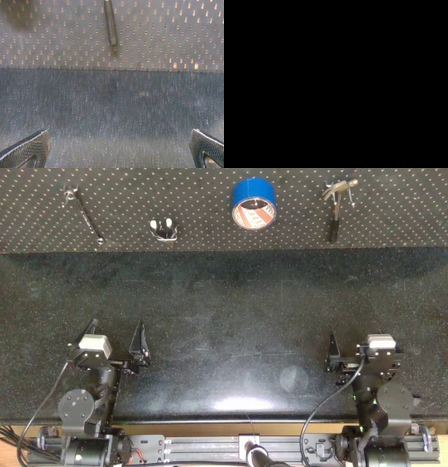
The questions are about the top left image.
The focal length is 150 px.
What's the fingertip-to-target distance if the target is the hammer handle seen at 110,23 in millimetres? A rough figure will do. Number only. 268
